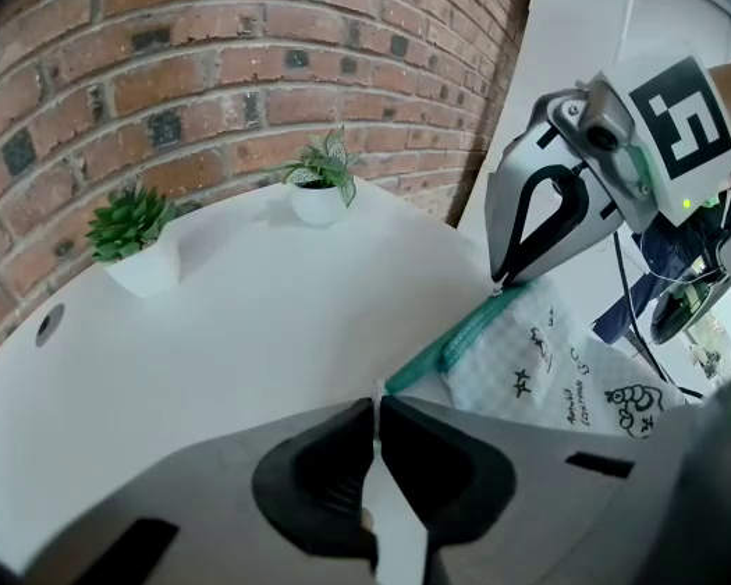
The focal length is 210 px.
larger camera distance the spot at pixel (488, 354) or the spot at pixel (396, 234) ... spot at pixel (396, 234)
point-to-point distance the spot at pixel (488, 354)–the spot at pixel (276, 135) (millimetres) ... 355
3D distance between the spot at pixel (390, 312) and the spot at pixel (396, 234) (millimetres) ... 105
camera-to-spot at pixel (346, 380) distance (millimetres) ... 117
the spot at pixel (276, 135) vs the spot at pixel (547, 259) farther ... spot at pixel (276, 135)
